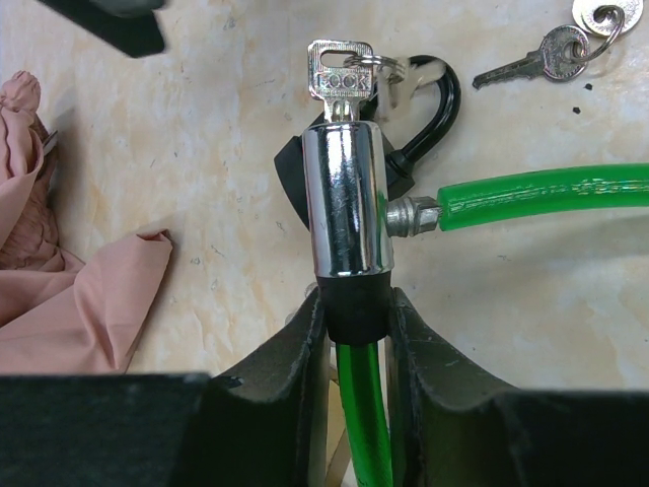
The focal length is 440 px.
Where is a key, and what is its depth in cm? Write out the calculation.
Position in the image: (339, 85)
Opposite edges: (309, 81), (373, 81)
Span in the image = 373 - 309 = 64 px
Actual span ≈ 1.8 cm
Depth = focal length × actual span / span in the image = 440 × 1.8 / 64 = 12.4 cm
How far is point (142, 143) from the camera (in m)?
0.33
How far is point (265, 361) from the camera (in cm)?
8.6
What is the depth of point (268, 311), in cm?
24.9
